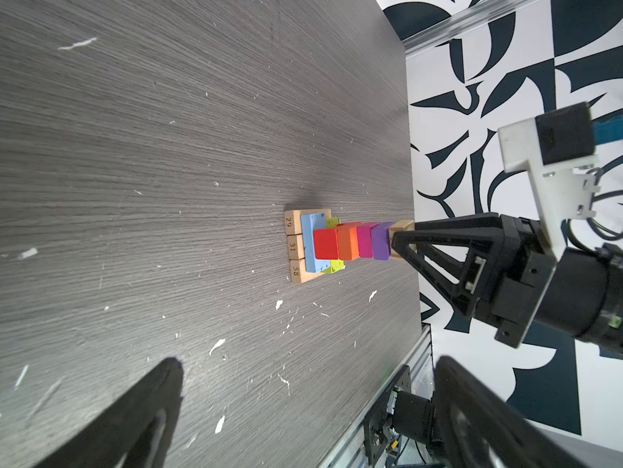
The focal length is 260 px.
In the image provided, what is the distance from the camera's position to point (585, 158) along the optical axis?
0.163 meters

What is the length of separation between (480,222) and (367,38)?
43.4cm

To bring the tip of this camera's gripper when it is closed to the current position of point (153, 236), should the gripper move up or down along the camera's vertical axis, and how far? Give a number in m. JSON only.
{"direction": "up", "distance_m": 0.046}

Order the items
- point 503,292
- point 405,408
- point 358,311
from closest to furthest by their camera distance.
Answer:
1. point 503,292
2. point 358,311
3. point 405,408

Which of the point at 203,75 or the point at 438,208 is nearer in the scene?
the point at 203,75

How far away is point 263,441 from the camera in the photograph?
25.7 centimetres

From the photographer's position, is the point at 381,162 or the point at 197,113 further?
the point at 381,162

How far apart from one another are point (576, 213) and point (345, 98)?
0.322 meters

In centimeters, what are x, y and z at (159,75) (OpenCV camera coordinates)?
(-11.2, -10.9, 18.4)

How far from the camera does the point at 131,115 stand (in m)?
0.169

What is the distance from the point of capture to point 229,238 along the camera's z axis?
23.1cm

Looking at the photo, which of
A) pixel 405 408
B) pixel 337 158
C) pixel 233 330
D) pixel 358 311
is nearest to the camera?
pixel 233 330

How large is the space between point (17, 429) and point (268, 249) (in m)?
0.188

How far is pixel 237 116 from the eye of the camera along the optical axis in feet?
0.788

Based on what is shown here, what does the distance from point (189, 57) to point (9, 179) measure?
5.63 inches

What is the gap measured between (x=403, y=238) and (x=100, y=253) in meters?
0.224

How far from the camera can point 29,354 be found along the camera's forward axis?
132 millimetres

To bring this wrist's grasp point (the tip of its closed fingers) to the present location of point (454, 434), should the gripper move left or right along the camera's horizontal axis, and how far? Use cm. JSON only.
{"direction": "right", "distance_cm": 4.8}

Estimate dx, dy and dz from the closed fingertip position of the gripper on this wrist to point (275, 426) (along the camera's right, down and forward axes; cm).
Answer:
(-3.4, 13.4, 17.4)

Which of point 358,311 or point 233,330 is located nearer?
point 233,330

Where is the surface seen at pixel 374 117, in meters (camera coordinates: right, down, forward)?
(0.121, -0.213, 0.501)

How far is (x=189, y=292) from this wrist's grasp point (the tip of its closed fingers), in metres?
0.138

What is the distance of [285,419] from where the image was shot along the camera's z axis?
0.925ft

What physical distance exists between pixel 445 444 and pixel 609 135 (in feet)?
0.654

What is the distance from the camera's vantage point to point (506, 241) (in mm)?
179

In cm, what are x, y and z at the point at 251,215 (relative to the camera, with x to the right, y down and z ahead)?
(-5.8, -1.7, 25.1)

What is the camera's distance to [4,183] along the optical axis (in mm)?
125
